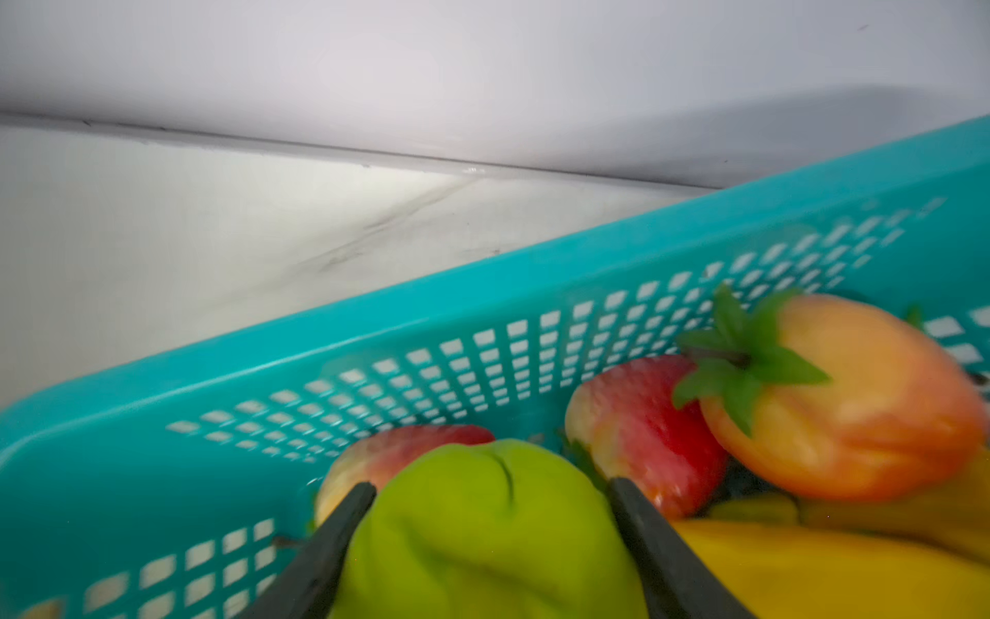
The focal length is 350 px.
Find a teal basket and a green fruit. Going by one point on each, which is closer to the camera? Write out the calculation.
Teal basket: pixel (163, 460), depth: about 11.1 cm
Green fruit: pixel (486, 536), depth: about 6.9 cm
Comparison: 6.9 < 11.1
Answer: green fruit
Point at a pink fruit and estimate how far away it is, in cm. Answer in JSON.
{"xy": [373, 460], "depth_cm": 13.1}
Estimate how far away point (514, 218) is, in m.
0.216
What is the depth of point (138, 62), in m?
0.212
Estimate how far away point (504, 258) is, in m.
0.094
